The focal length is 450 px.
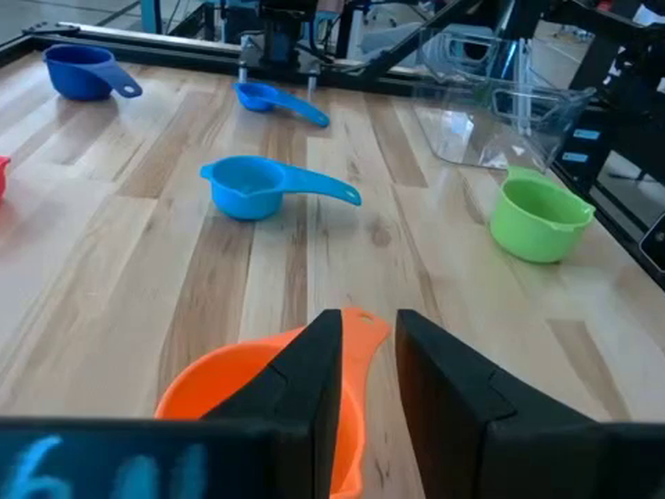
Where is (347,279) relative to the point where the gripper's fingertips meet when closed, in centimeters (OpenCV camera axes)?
(0.1, 0.3, 23.7)

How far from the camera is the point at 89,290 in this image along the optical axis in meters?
0.30

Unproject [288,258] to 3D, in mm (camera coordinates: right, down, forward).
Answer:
(-35, 7, 356)

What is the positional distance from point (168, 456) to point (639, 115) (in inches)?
37.79

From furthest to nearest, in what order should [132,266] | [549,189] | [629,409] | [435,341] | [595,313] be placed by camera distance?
[549,189] → [595,313] → [132,266] → [629,409] → [435,341]

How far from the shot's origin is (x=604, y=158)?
81.0 centimetres

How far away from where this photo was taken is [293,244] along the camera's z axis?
37.2cm

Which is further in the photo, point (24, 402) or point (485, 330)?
point (485, 330)

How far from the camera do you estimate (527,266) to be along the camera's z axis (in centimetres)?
39.4

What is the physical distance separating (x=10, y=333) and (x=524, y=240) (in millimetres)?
382

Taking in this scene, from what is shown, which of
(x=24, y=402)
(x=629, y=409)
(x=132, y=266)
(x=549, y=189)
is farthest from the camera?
(x=549, y=189)

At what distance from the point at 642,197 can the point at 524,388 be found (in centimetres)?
335.0

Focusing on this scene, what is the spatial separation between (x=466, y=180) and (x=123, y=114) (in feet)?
1.34

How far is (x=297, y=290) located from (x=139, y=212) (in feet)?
0.52

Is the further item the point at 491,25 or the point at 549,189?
the point at 491,25

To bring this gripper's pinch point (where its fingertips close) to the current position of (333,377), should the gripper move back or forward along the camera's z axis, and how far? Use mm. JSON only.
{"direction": "back", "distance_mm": 35}

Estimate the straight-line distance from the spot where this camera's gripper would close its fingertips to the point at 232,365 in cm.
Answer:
13.2

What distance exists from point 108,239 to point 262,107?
0.32 metres

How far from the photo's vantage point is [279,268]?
0.34m

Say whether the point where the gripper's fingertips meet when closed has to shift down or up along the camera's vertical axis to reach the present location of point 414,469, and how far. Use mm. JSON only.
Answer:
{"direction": "down", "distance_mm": 95}

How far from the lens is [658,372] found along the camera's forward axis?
1.025 feet

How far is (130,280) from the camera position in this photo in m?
0.31

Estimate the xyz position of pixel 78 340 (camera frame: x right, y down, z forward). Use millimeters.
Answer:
(-152, 54, 266)

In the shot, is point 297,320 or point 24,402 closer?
point 24,402

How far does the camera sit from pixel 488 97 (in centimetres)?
49.7

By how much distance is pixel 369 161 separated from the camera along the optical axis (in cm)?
51.8

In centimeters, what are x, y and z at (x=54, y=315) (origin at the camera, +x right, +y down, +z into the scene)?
(-17.4, 4.1, 27.9)
